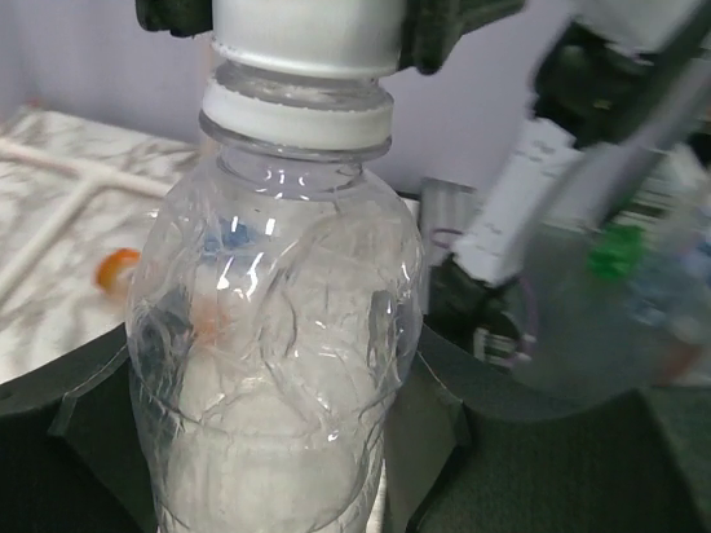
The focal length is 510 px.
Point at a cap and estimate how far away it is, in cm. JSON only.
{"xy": [307, 10], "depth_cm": 6.7}
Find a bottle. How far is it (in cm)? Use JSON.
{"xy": [273, 321], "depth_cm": 8.0}
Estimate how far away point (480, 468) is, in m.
0.057
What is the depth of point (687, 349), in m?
0.722
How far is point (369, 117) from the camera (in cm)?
8.0
